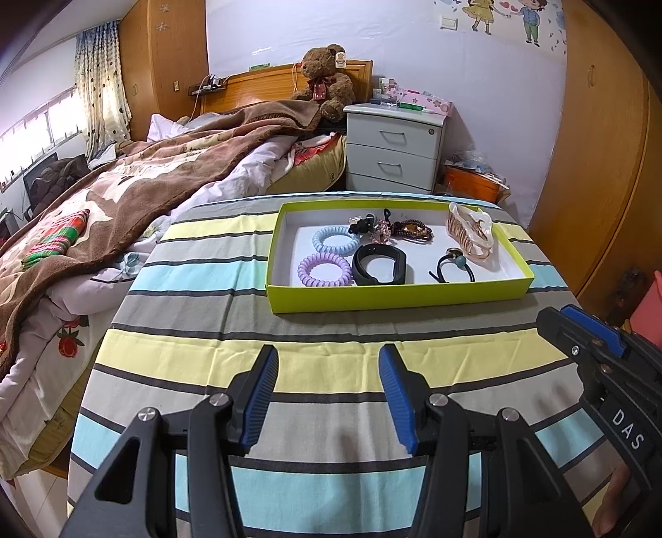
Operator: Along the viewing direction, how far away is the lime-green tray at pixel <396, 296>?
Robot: 0.210 m
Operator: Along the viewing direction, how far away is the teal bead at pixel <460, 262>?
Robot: 0.258 m
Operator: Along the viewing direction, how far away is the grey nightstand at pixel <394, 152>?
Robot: 0.899 m
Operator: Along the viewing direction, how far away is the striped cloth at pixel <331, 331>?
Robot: 0.210 m
